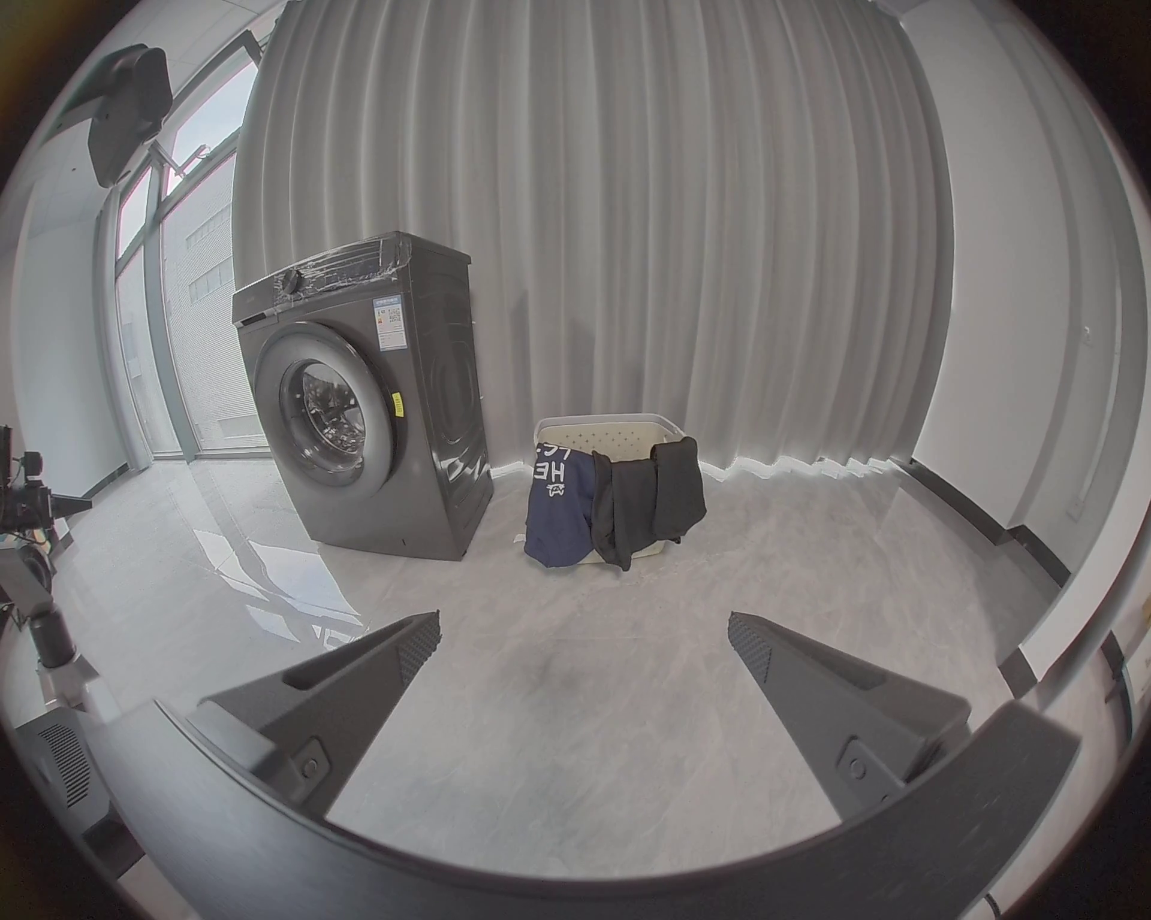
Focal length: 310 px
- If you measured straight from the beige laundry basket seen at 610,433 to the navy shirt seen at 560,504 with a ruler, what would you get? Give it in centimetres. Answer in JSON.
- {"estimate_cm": 34.9}
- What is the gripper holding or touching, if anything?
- Nothing; its jaws are open and empty
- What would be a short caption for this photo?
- Washing machine beside a laundry basket
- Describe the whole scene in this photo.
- A dark front-loading washing machine stands on a glossy pale floor beside a light-colored laundry basket with navy and black clothes draped over its edge. Long grey curtains hang behind them, and tall windows are on the left. The two jaws of a dark gripper reach in from the bottom of the fisheye view.
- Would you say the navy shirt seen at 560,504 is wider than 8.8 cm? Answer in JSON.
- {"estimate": true}
